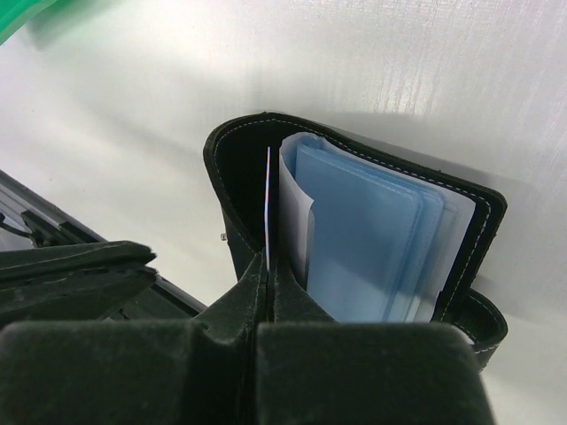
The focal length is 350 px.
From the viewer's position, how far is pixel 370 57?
124 mm

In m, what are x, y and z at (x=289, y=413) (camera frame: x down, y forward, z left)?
(0.017, 0.029, 0.000)

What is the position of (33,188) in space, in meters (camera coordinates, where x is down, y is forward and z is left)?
(-0.031, 0.410, 0.301)

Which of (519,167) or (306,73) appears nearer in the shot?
(519,167)

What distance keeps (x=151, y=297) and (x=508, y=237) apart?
1.052ft

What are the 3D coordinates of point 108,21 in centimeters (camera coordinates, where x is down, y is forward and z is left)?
(-11.0, 19.5, 10.1)

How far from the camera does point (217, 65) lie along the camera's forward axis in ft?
0.54

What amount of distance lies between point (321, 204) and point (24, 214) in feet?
1.51

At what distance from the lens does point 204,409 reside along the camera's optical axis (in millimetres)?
44

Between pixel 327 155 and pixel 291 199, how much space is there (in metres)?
0.02

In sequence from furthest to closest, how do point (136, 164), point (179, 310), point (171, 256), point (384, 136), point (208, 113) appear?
point (179, 310), point (171, 256), point (136, 164), point (208, 113), point (384, 136)

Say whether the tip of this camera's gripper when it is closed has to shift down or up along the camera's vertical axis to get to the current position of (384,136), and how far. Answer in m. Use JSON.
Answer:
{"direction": "up", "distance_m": 0.050}

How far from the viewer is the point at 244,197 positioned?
163 mm

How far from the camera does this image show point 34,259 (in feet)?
0.35

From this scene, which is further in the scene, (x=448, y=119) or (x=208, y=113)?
(x=208, y=113)

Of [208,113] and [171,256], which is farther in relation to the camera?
[171,256]

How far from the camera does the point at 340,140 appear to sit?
13.8cm

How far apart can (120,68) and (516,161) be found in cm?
21.2

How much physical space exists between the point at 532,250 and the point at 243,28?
0.468ft

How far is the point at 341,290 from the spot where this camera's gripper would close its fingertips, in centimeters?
3.5

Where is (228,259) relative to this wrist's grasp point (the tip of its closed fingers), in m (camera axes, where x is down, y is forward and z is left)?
(0.011, 0.087, 0.033)

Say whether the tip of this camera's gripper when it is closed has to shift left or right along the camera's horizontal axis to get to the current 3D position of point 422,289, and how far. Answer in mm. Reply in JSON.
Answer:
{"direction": "right", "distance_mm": 58}

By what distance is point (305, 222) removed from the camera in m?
0.12

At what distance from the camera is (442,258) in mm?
123

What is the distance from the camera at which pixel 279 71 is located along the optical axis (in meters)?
0.15

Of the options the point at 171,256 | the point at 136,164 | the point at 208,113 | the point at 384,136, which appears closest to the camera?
the point at 384,136

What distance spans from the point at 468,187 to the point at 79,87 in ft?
0.85
